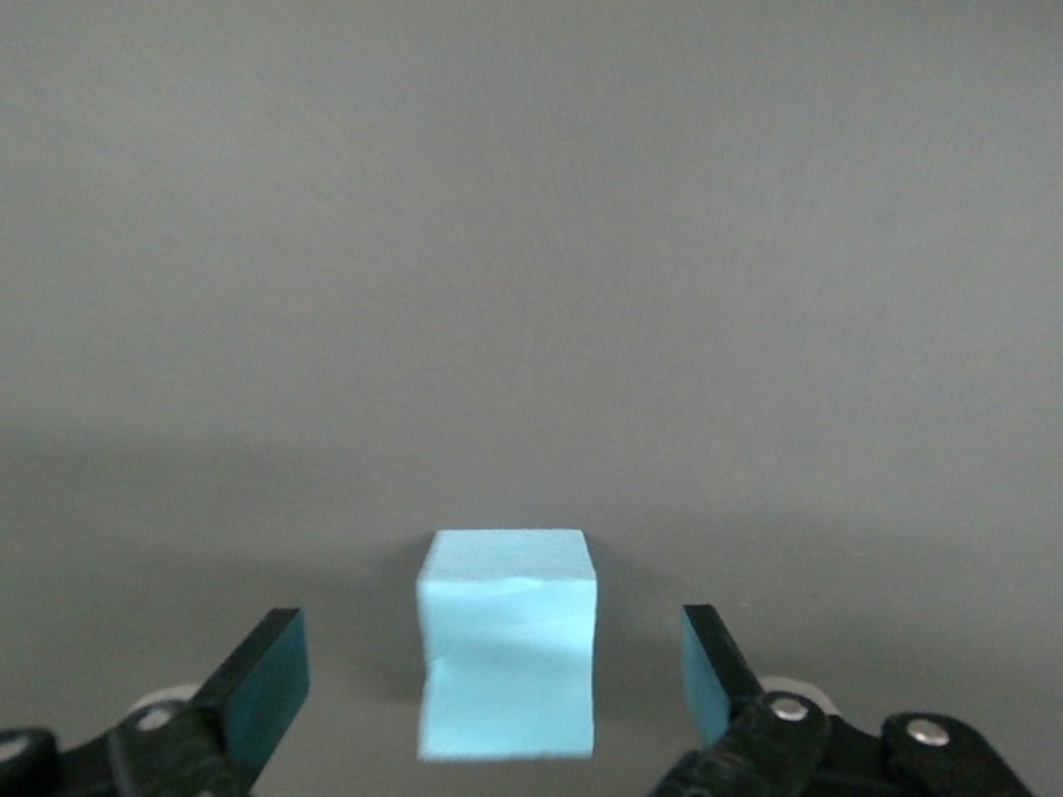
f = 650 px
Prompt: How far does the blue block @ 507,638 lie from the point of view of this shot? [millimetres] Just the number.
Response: 221

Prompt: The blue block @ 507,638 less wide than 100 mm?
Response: Yes.

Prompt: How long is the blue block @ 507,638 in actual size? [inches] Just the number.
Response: 3.3

